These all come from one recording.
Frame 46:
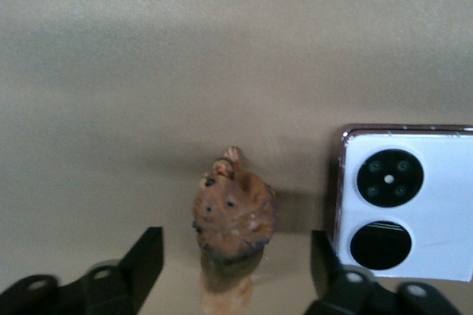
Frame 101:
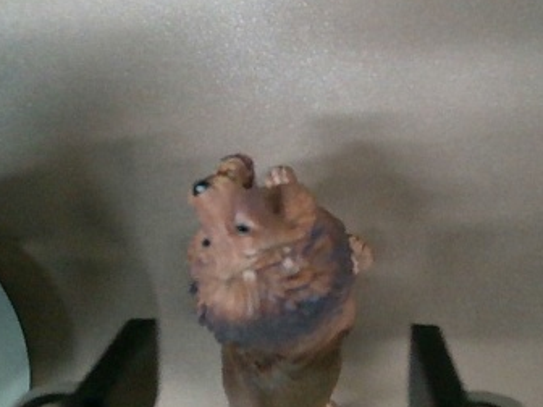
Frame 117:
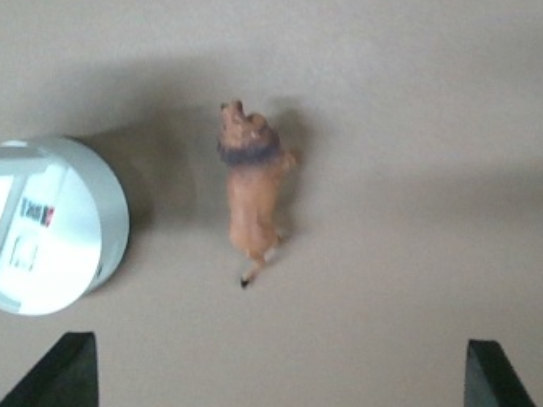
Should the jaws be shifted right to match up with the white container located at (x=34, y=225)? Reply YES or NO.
NO

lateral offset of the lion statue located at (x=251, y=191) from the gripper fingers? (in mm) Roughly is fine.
left 30 millimeters

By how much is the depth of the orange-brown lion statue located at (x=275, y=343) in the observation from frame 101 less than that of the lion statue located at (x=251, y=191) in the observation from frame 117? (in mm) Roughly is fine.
238 millimeters

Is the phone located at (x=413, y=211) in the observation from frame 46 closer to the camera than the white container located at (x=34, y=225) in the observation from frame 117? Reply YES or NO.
YES

